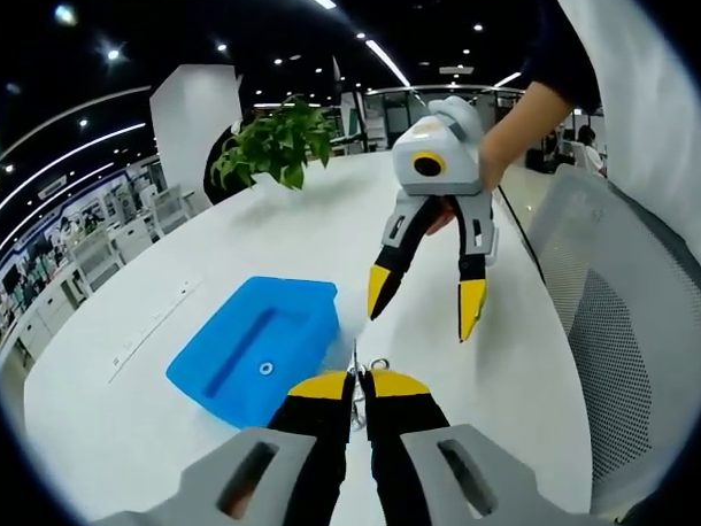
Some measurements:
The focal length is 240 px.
The distance of the potted plant at pixel (272, 146) from the spot at (163, 326) is about 52.4 centimetres.
The range from the camera to the spot at (407, 105) is 467.7 centimetres.
In terms of distance to the camera, between the potted plant at pixel (272, 146) and the spot at (226, 396) the larger belongs to the potted plant at pixel (272, 146).
The spot at (477, 91) appears at a camera distance of 410.2 centimetres.
Between the spot at (179, 234) and the spot at (163, 326), the greater distance from the camera belongs to the spot at (179, 234).
The image puts the spot at (383, 91) at a depth of 458.9 centimetres.
Seen from the camera, the spot at (451, 296) lies at a depth of 27.7 centimetres.
